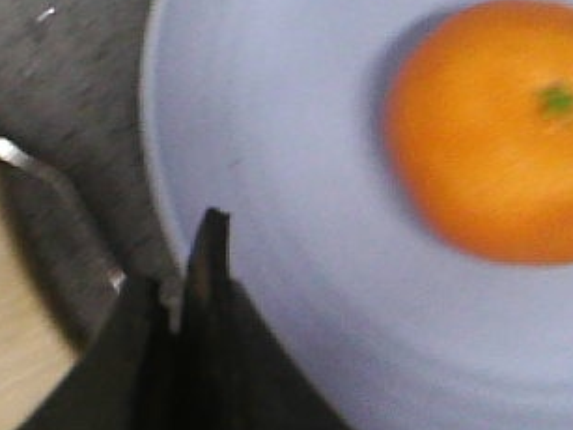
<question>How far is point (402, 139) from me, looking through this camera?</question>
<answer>About 9.5in</answer>
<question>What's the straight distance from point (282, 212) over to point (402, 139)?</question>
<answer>About 2.0in</answer>
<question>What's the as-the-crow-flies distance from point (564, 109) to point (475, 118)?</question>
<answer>About 0.8in</answer>
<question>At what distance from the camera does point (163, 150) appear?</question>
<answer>About 10.3in</answer>
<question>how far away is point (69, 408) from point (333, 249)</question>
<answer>About 7.6in</answer>
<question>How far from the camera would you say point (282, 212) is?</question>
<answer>About 10.8in</answer>
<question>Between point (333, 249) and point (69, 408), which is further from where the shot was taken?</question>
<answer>Point (333, 249)</answer>
